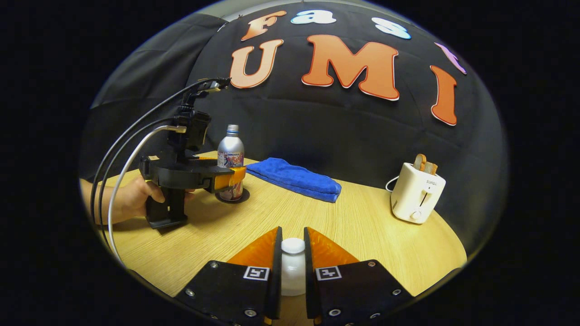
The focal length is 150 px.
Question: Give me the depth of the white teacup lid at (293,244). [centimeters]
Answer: 11.6 cm.

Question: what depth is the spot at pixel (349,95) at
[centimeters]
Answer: 44.5 cm.

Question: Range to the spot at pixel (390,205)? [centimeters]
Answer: 41.0 cm.

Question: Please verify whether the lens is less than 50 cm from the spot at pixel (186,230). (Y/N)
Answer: Y.

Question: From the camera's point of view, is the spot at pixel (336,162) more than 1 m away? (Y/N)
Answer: N.

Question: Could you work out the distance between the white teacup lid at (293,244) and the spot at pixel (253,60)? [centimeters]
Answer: 80.6 cm.

